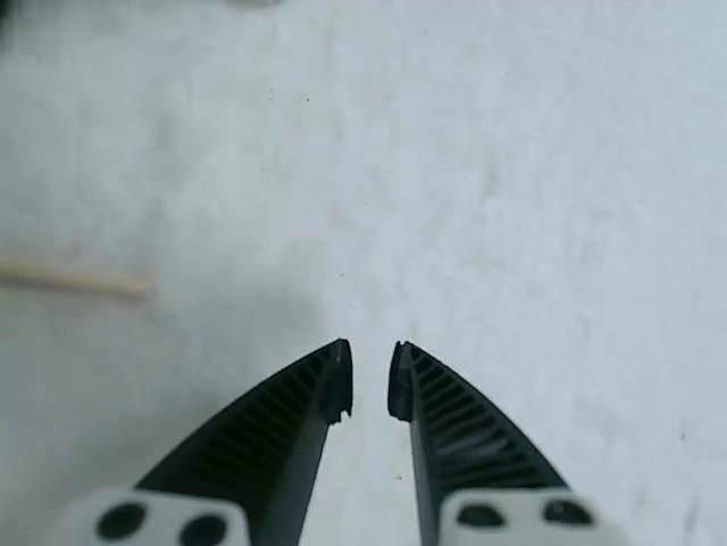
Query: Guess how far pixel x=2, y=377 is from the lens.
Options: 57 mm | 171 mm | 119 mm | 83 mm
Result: 119 mm
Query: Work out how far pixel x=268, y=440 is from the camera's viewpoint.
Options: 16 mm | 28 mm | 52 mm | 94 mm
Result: 94 mm
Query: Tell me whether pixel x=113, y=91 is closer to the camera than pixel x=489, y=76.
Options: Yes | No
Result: Yes
